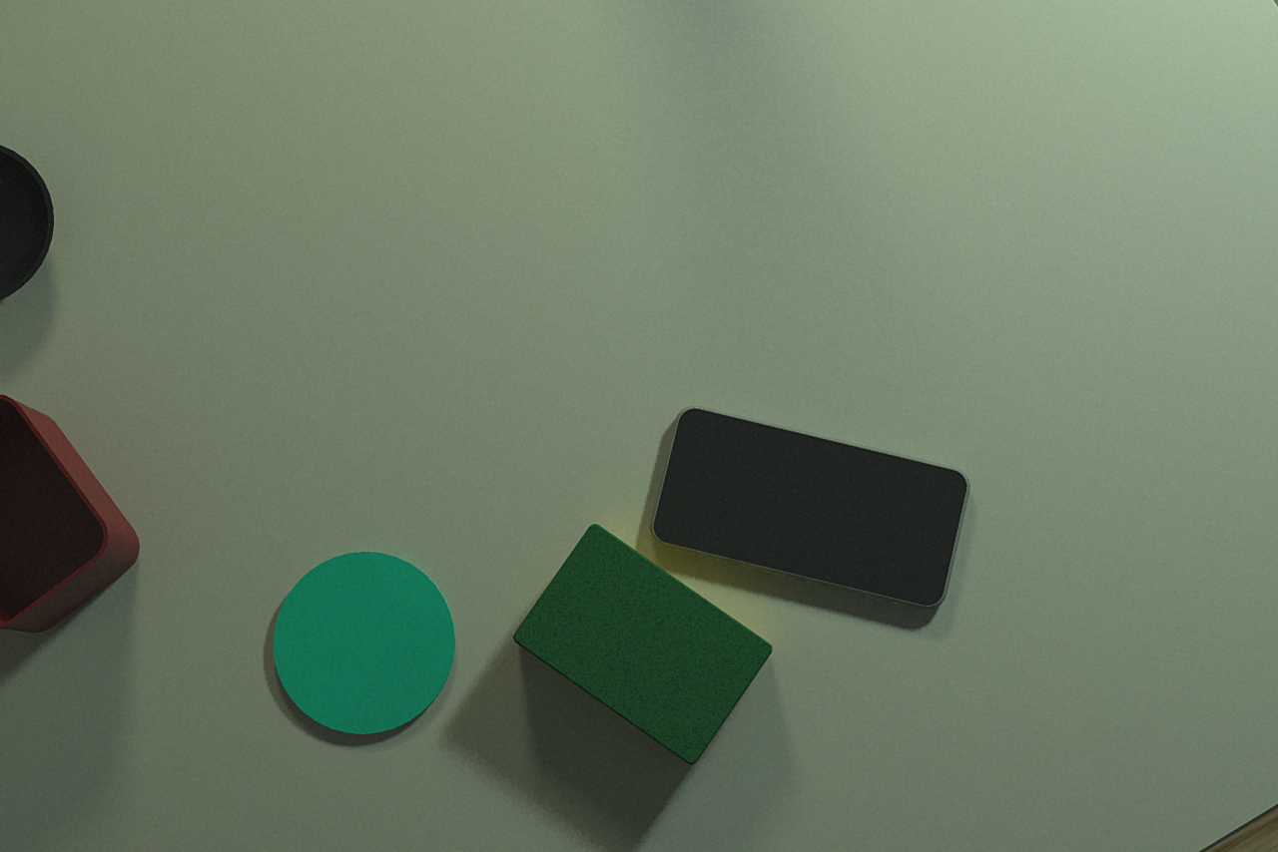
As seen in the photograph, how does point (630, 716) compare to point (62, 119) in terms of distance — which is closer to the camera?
point (630, 716)

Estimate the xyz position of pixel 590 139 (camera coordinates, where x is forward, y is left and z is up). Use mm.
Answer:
(1047, 25, 147)

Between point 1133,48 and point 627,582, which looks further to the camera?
point 1133,48

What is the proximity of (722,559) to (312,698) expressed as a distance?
0.21 meters

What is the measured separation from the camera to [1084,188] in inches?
40.92

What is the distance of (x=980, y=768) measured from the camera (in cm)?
99.9

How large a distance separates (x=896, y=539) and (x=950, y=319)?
116 mm

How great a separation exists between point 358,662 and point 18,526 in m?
0.18

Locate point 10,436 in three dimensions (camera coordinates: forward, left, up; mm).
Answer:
(1026, 316, -5)

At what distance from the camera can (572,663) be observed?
3.209ft

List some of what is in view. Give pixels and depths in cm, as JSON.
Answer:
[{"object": "coaster", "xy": [363, 642], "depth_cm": 100.8}]

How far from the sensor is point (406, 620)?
1009 millimetres

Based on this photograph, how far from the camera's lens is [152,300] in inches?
40.86

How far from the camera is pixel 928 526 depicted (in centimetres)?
100.8

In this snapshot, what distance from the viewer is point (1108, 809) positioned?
99.6cm

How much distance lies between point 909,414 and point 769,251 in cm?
10.9

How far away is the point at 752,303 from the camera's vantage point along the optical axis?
1.03 metres
